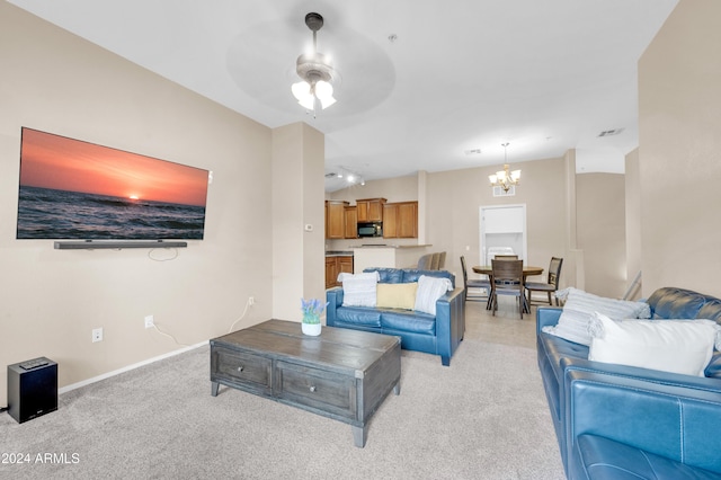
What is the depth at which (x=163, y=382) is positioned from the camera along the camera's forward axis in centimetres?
252

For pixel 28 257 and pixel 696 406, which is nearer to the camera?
pixel 696 406

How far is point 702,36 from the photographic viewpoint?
1863 millimetres

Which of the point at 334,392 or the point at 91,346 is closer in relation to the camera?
the point at 334,392

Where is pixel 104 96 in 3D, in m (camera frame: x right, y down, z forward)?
(-2.30, -1.29, 2.60)

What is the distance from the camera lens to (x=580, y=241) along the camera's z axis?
266 inches

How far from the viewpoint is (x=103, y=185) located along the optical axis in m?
2.54

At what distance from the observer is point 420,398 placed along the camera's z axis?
88.2 inches

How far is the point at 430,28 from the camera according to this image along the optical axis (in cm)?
237

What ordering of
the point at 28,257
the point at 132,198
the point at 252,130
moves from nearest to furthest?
the point at 28,257
the point at 132,198
the point at 252,130

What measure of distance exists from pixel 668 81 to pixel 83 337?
17.0ft

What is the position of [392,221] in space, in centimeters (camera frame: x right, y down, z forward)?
(82, -47, 737)

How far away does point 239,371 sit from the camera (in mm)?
2156

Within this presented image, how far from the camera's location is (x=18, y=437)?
1.81 metres

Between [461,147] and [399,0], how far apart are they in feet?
11.5

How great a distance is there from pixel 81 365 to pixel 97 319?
0.38 meters

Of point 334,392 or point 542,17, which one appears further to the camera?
point 542,17

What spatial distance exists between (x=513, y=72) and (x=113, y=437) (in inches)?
175

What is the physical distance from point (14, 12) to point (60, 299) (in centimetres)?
216

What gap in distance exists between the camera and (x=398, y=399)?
2.23 metres

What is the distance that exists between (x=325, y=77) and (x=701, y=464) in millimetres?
2908

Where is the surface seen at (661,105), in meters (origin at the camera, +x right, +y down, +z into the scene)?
(2.42, -1.08, 2.33)

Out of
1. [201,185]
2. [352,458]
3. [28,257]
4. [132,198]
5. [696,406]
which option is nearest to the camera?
[696,406]
